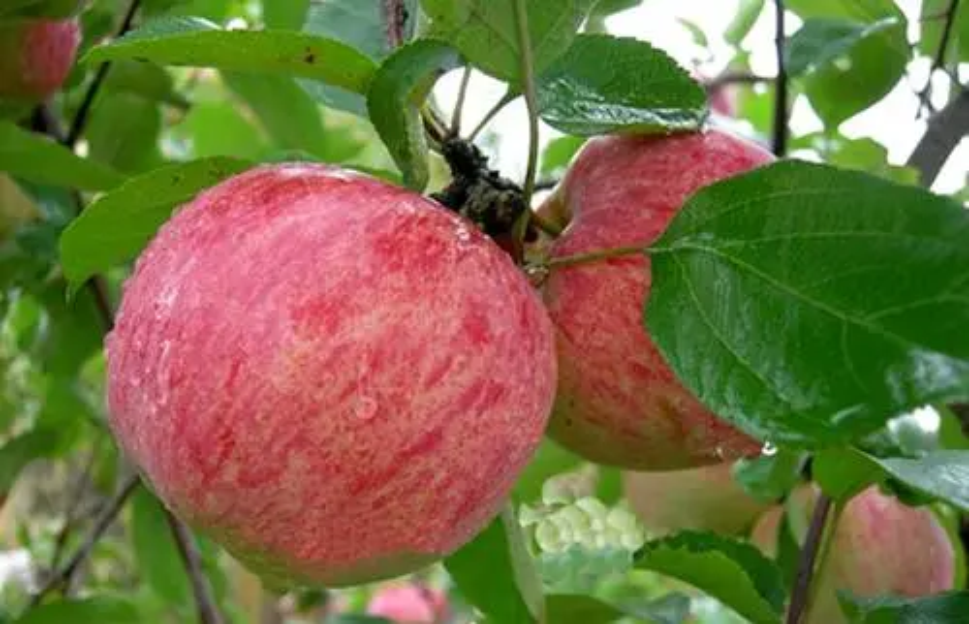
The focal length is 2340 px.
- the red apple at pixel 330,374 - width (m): 0.074
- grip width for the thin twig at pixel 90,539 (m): 0.003
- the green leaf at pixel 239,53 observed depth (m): 0.414
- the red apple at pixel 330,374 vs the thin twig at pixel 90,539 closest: red apple
